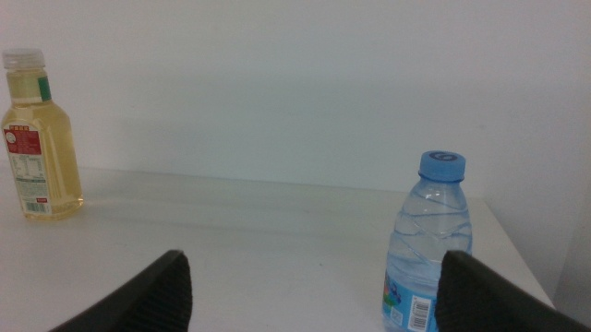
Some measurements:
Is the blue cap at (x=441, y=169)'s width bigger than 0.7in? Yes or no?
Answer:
Yes
